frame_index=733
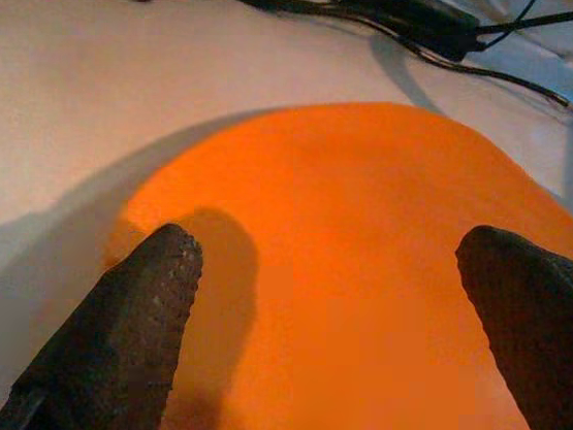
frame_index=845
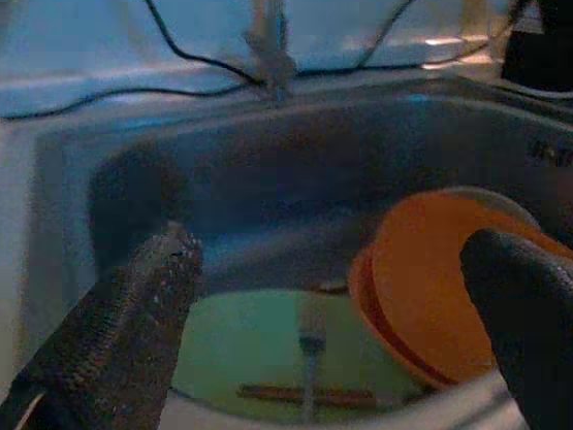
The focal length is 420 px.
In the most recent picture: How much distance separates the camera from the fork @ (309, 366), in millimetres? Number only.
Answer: 378
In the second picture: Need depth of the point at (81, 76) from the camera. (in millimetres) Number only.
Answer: 454
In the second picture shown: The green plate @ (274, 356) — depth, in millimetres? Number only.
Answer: 390
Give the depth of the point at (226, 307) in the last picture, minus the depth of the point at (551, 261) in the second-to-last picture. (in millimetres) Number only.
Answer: 359
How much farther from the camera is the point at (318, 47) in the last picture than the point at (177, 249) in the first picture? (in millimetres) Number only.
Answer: 475
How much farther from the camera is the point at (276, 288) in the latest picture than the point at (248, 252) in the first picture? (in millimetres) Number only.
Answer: 331
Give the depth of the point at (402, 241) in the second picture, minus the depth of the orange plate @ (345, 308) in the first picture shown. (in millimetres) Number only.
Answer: 275
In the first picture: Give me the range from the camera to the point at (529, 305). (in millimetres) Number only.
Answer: 75
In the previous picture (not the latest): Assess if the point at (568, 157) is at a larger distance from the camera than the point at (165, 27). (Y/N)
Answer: Y
